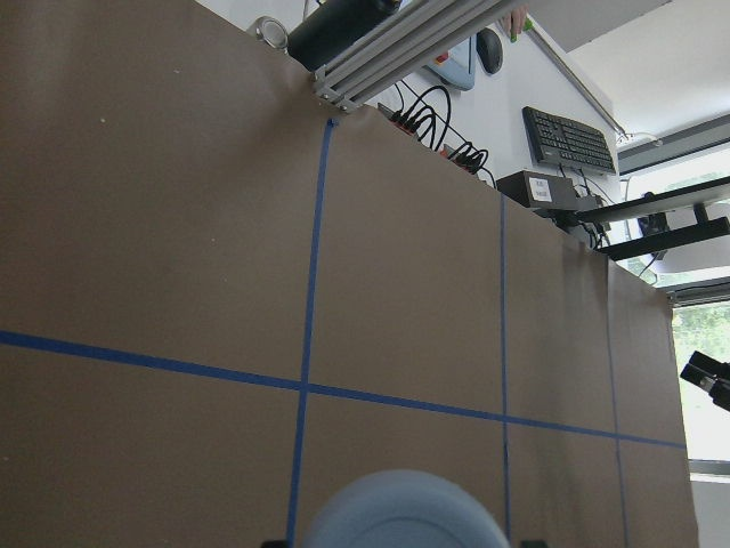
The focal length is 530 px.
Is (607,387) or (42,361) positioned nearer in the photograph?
(42,361)

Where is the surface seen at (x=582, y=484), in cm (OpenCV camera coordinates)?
(39.4, 37.8, 96.0)

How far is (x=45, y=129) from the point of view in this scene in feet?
1.518

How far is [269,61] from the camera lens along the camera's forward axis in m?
0.644

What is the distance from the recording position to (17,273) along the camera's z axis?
0.431 m

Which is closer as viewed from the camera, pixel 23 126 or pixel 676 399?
pixel 23 126

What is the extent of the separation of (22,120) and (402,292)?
46.9cm

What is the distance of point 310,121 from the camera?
671 mm

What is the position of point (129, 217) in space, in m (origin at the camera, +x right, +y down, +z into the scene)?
(-0.222, -0.055, 0.499)

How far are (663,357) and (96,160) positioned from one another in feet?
4.411

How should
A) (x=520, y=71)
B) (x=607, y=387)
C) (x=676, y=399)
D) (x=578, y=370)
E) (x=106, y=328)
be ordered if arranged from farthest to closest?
(x=676, y=399) > (x=520, y=71) > (x=607, y=387) > (x=578, y=370) > (x=106, y=328)

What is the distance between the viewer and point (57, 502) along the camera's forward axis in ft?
1.381

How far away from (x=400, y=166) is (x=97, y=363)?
0.484 meters

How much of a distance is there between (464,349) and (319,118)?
1.300 ft

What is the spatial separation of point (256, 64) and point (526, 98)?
79.6 cm

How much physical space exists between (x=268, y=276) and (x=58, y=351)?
219 millimetres

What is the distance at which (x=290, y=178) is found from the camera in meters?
0.633

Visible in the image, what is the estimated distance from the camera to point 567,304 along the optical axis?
1044 mm

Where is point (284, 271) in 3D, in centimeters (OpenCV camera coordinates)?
(-9.2, -0.6, 60.5)

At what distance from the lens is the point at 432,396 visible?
0.735m

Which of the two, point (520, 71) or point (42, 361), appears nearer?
point (42, 361)

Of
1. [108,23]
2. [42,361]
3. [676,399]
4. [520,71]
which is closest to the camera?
[42,361]

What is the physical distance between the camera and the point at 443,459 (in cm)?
72.6
